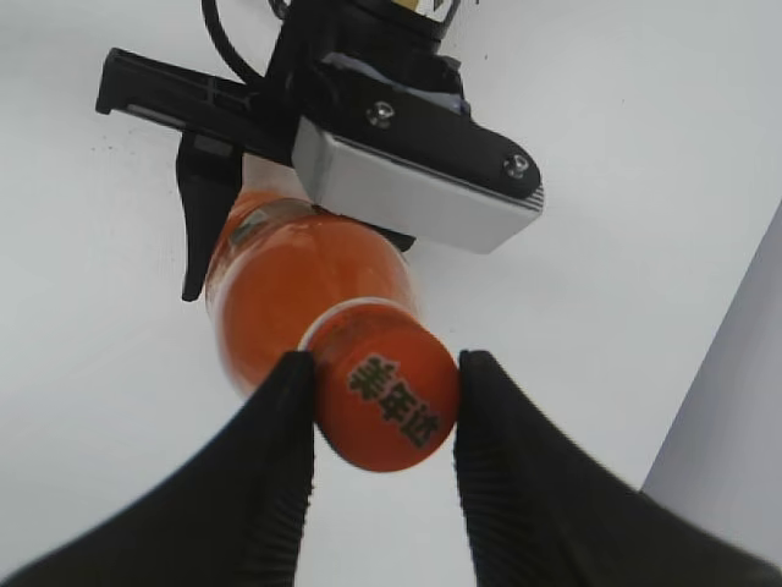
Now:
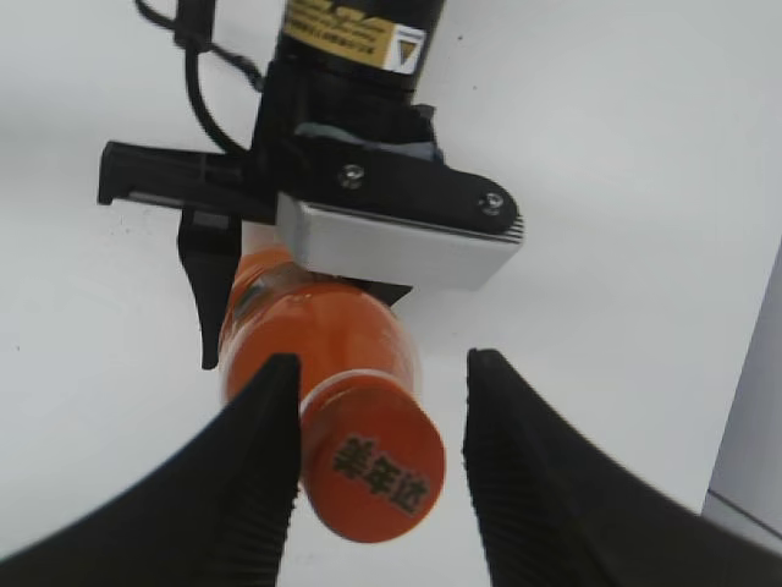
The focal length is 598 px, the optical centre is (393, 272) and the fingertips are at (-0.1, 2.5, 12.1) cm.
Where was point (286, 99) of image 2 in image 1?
[314, 27]
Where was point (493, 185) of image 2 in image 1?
[518, 148]
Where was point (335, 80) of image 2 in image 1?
[364, 16]
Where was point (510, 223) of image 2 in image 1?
[532, 189]
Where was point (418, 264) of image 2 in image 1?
[434, 216]
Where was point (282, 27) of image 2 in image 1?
out of view
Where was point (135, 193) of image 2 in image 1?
[134, 107]
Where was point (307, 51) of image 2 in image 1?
out of view
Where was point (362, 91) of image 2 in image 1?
[391, 31]
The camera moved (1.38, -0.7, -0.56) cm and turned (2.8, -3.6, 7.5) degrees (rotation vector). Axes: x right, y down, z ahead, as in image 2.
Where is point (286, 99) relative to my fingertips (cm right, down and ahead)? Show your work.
Match in image 1: (314, 27)
Lens distortion: small
Corrected for the turn = (314, 27) rotated by (-2.8, 3.6, -7.5) degrees = (324, 72)
Disparity in x = 324 - 286 = 38 px
Pixels from centre = 324 - 393 = -69 px
Depth = (focal length * move right - pixels from centre * move ahead) / disparity = (598 * 1.38 - (-69) * (-0.56)) / 38 = (825.24 - 38.64) / 38 = 786.6 / 38 = 20.7 cm
Right of the camera = (x - centre x) * depth / focal length = (286 - 393) * 20.7 / 598 = -3.7 cm
Down from the camera = (y - centre y) * depth / focal length = (99 - 272) * 20.7 / 598 = -6.0 cm
Offset = (right, down, depth) - fingertips = (-3.7, -6.0, 20.7) - (-0.1, 2.5, 12.1) = (-3.6, -8.5, 8.6) cm
If I closed now, would that point be between the fingertips? no
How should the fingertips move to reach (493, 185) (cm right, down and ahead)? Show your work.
Match in image 1: (518, 148)
Lens distortion: small
Corrected for the turn = (518, 148) rotated by (-2.8, 3.6, -7.5) degrees = (541, 159)
Disparity in x = 541 - 493 = 48 px
Pixels from centre = 541 - 393 = 148 px
Depth = (focal length * move right - pixels from centre * move ahead) / disparity = (598 * 1.38 - 148 * (-0.56)) / 48 = (825.24 - (-82.88)) / 48 = 908.12 / 48 = 18.9 cm
Right of the camera = (x - centre x) * depth / focal length = (493 - 393) * 18.9 / 598 = 3.2 cm
Down from the camera = (y - centre y) * depth / focal length = (185 - 272) * 18.9 / 598 = -2.7 cm
Offset = (right, down, depth) - fingertips = (3.2, -2.7, 18.9) - (-0.1, 2.5, 12.1) = (3.3, -5.2, 6.8) cm
If I closed now, would that point be between the fingertips? no
